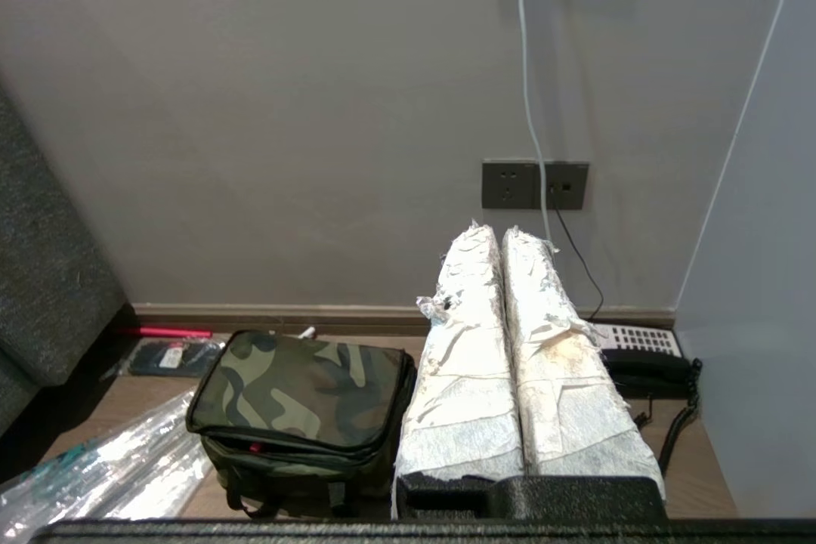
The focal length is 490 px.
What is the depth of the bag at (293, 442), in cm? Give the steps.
Real size ≈ 27.0 cm
Endpoints: (285, 506), (308, 338)
Apparent size = √((308 - 285)² + (506 - 338)²) = 170 px
Distance from the camera = focal length · real size / apparent size = 490 · 27.0 / 170 = 77.8 cm
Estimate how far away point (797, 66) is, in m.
0.61
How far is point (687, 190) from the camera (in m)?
0.83
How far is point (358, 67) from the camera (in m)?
0.72
